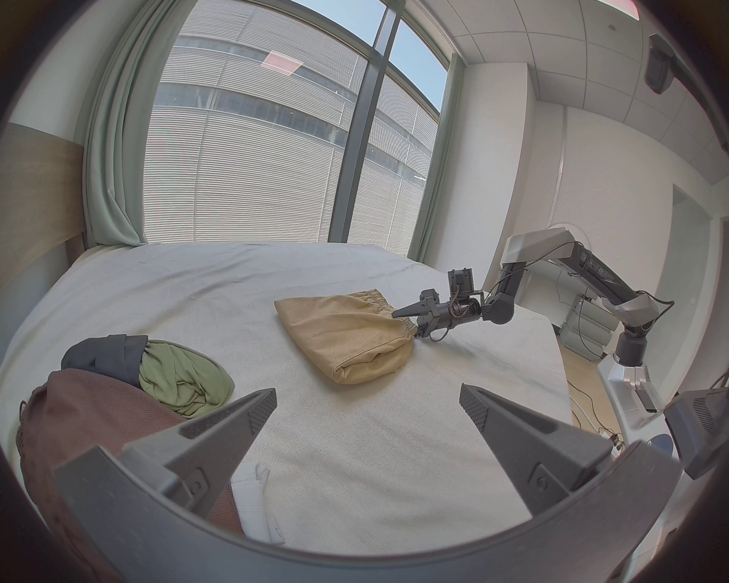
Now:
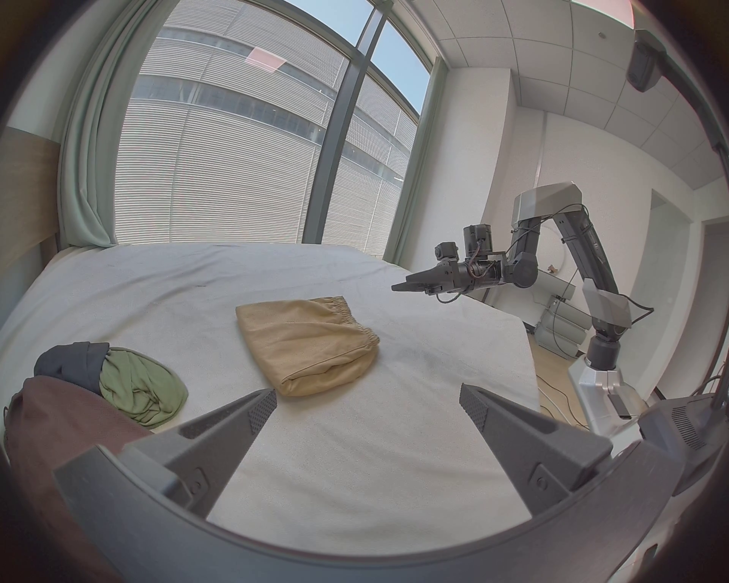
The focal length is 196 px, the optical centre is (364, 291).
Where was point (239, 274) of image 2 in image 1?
[273, 271]
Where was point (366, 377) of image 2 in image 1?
[407, 369]
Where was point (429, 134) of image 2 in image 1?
[450, 132]
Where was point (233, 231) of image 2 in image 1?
[261, 231]
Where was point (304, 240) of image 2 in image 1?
[330, 240]
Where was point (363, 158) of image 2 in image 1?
[383, 157]
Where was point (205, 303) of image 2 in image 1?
[243, 298]
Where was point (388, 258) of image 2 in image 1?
[412, 257]
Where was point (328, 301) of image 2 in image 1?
[364, 295]
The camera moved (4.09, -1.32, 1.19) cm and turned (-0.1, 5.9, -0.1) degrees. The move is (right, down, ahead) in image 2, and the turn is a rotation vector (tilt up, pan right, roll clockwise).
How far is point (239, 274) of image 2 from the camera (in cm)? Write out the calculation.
Same point in image 1: (273, 271)
Lens distortion: too large to triangulate
Depth ≈ 59.7 cm
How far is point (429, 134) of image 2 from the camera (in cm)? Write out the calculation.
Same point in image 1: (450, 132)
Lens distortion: too large to triangulate
Depth ≈ 170.1 cm
